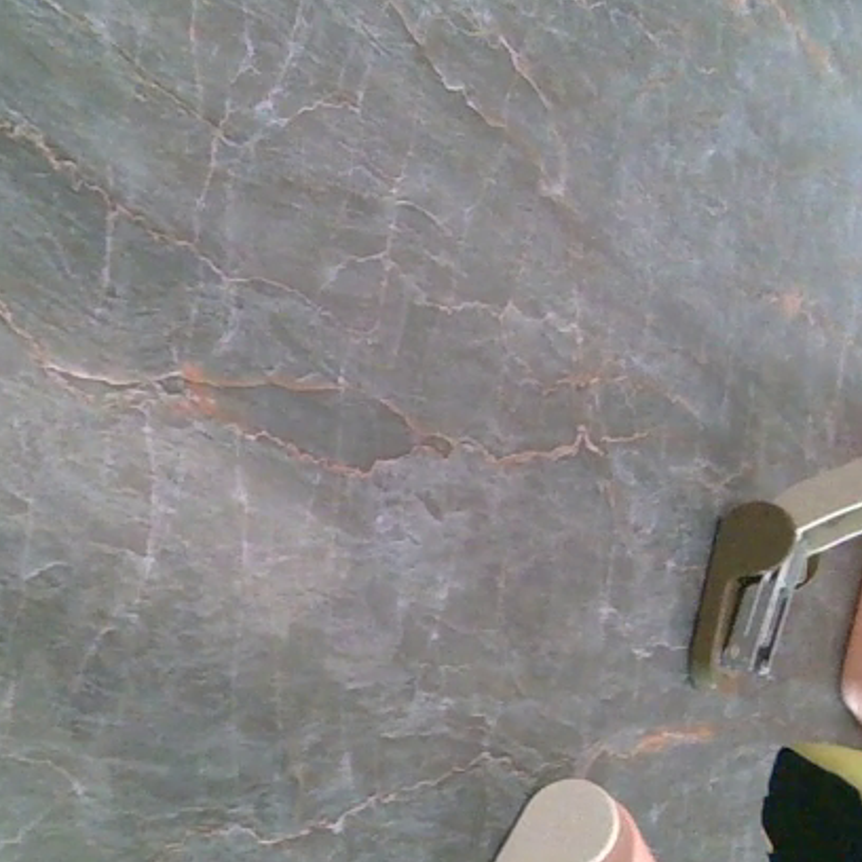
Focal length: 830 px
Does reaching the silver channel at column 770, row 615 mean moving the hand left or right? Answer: Right, I think.
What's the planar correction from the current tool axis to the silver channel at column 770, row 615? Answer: Move the gripper 14.0 cm to the right and 9.0 cm down.
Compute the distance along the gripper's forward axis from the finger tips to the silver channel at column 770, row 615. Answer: Around 16.5 cm to go.
